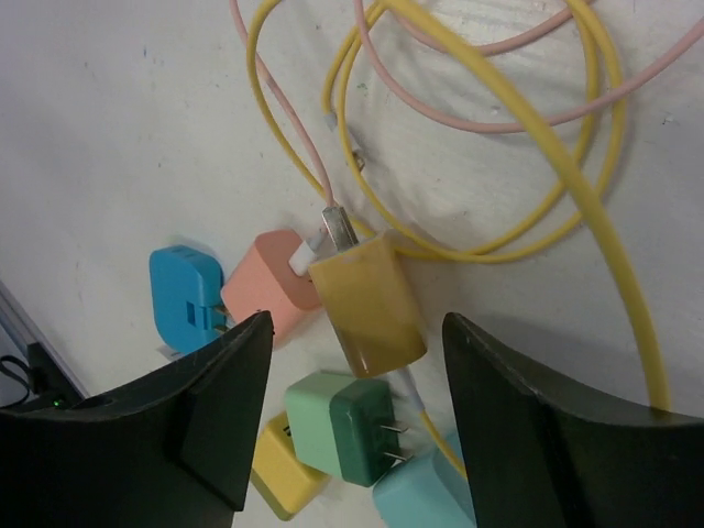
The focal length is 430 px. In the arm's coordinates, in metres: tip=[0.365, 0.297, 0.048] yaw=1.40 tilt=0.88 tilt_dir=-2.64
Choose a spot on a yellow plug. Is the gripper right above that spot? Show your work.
Yellow plug: pixel (369, 303)
Spot straight below the gripper: (356, 322)
Offset right in the image ~ 0.009 m
Offset up in the image ~ 0.011 m
Image right, in the arm's axes = (cos(yaw), sin(yaw)) = (cos(1.40), sin(1.40)) = (0.170, 0.985)
Image up, in the arm's axes = (-sin(yaw), cos(yaw)) = (-0.985, 0.170)
Move = offset right * image right + offset up * image up = 0.009 * (0.170, 0.985) + 0.011 * (-0.985, 0.170) = (-0.009, 0.011) m
Target = tip + move = (0.365, 0.297) + (-0.009, 0.011) = (0.356, 0.308) m
Length of the move = sqrt((-0.009)**2 + 0.011**2) = 0.014 m
Lined up (within 0.02 m)? 0.014 < 0.02, so yes
